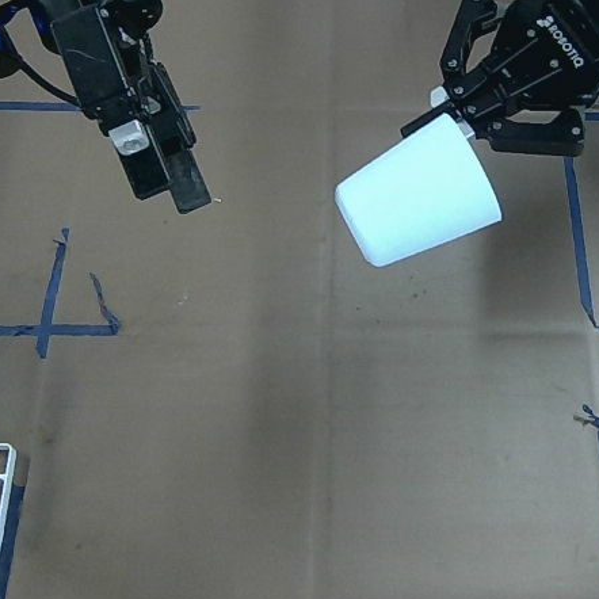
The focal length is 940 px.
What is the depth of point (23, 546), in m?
0.748
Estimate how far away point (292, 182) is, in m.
0.932
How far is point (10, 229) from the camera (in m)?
0.890
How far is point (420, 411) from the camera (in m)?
0.819
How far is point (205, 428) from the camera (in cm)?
80.1
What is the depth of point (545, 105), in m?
0.586
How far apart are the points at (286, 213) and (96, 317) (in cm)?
19.7
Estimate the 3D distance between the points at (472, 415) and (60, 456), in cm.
35.0
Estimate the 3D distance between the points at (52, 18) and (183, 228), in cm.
37.8
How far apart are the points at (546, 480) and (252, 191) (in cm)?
38.1
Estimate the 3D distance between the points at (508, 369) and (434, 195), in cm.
33.1
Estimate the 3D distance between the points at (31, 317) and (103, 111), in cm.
41.9
